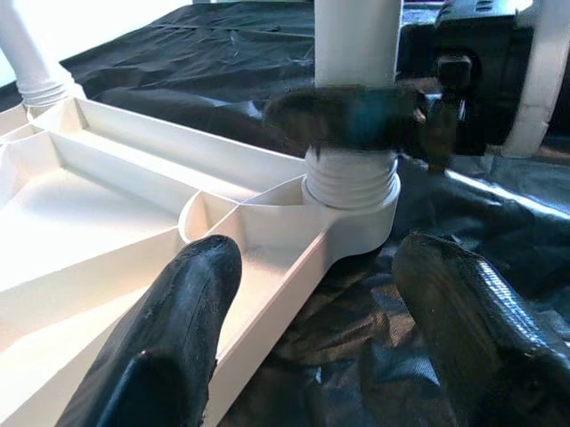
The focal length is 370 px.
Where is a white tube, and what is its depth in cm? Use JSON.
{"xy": [357, 31], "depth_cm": 15.2}
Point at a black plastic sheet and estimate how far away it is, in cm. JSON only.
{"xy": [202, 68], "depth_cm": 44.8}
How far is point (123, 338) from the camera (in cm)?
6.1
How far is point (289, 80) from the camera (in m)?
0.395
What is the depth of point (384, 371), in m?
0.163
